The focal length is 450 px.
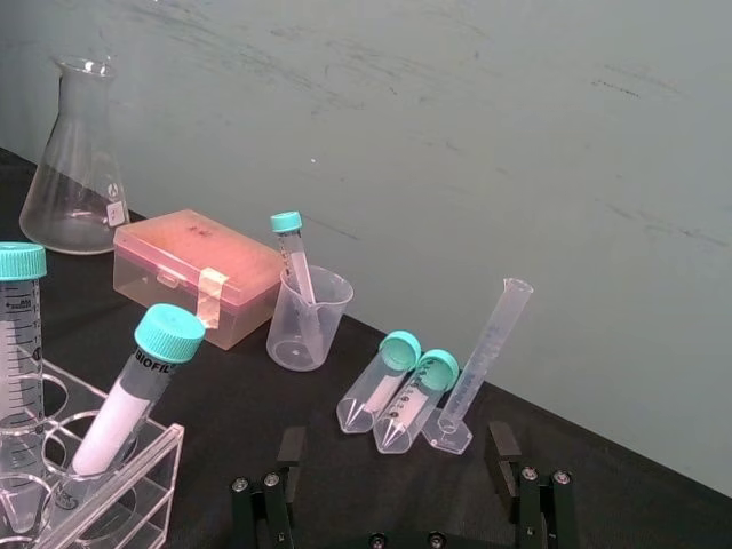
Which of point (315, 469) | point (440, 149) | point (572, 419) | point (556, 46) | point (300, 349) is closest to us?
point (315, 469)

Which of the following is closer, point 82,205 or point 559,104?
point 82,205

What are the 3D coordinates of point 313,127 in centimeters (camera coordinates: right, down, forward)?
(-8.3, -22.7, 66.3)

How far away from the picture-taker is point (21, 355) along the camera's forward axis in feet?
0.560

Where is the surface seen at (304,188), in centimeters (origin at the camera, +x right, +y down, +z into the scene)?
(-10.2, -14.5, 69.9)

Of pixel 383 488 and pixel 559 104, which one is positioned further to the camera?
pixel 559 104

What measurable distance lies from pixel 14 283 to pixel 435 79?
0.546 m

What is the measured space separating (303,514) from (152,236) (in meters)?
0.231

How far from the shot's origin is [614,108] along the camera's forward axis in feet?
1.740

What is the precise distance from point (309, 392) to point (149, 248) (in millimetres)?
161

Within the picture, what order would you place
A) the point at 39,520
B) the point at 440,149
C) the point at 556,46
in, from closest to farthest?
the point at 39,520
the point at 556,46
the point at 440,149

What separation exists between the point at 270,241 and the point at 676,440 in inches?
26.85

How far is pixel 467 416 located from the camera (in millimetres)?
375

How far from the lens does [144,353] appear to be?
0.161 meters

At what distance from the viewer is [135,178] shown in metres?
0.812

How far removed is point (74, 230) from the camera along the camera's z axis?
0.374 m

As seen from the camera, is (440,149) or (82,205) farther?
(440,149)

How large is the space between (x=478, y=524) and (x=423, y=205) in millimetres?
448

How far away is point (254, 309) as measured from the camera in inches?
13.79

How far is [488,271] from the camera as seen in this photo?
2.116 ft

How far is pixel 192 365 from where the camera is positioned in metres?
0.326

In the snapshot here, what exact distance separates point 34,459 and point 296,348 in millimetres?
187

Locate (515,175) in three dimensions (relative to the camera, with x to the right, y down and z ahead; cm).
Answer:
(19.0, -14.0, 59.1)
